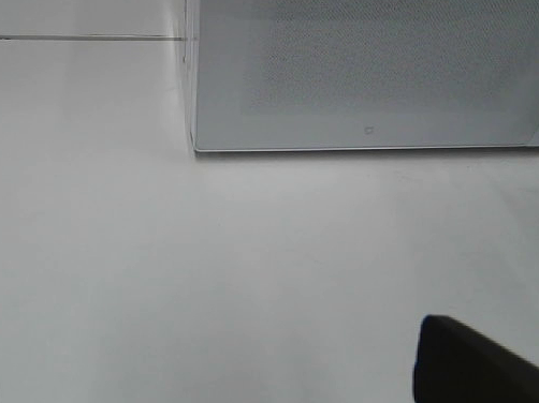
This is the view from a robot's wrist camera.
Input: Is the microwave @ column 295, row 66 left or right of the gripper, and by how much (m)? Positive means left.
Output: -0.084
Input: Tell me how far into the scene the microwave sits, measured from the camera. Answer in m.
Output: 0.464
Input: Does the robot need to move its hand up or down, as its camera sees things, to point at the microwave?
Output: up
